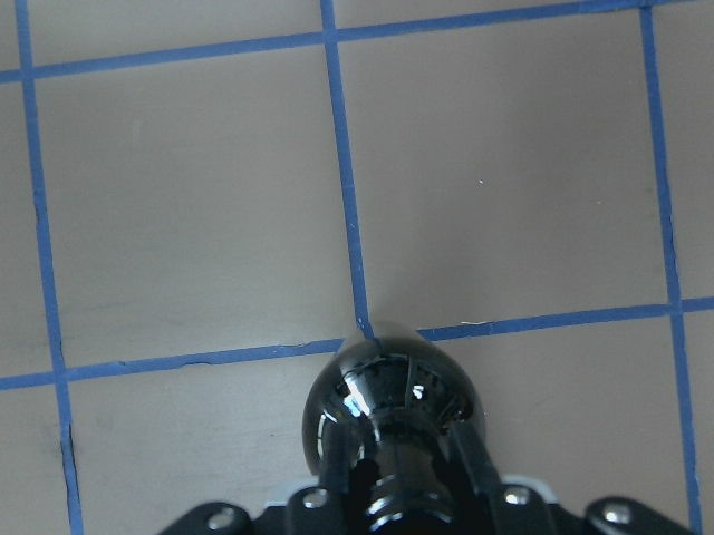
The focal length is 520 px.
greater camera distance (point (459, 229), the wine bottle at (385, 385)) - point (459, 229)
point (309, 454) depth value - 21 centimeters
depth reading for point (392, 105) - 40 centimeters
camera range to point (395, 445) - 15 centimeters
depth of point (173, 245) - 41 centimeters
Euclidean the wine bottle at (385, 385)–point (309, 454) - 5 centimeters
